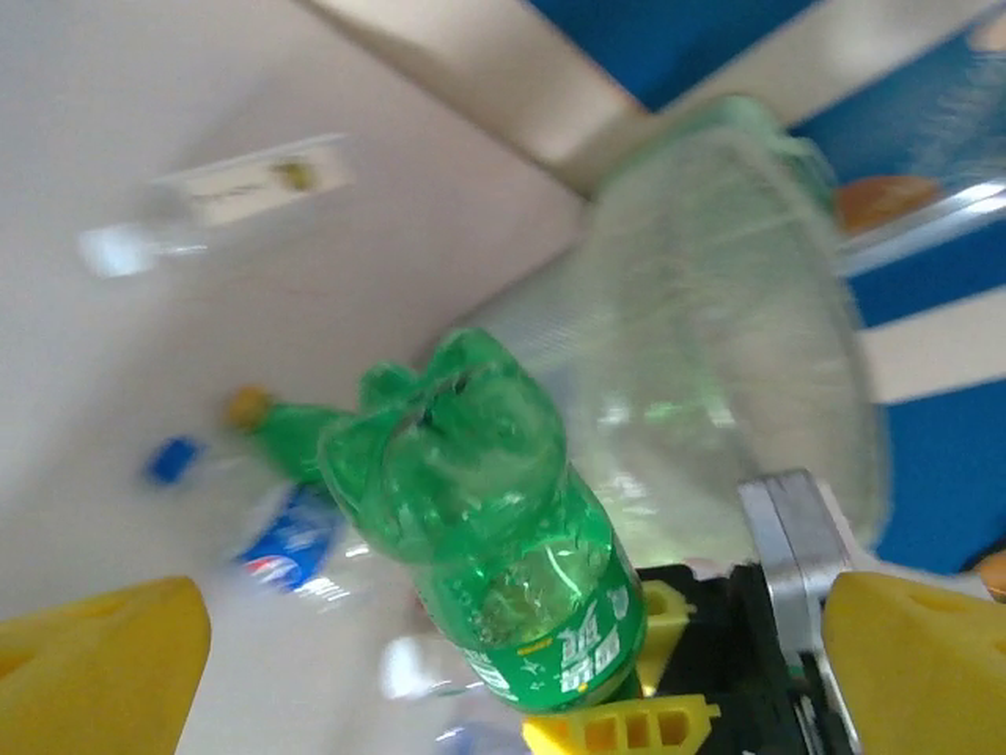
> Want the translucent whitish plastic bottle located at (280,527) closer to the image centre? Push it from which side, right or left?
left
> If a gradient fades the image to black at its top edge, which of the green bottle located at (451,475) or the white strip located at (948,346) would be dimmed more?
the white strip
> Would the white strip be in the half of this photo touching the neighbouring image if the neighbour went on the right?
yes
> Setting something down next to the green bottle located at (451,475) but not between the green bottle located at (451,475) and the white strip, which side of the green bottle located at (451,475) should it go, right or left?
left
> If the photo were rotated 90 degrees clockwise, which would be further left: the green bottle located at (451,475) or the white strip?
the green bottle
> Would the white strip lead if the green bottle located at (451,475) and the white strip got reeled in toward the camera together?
no
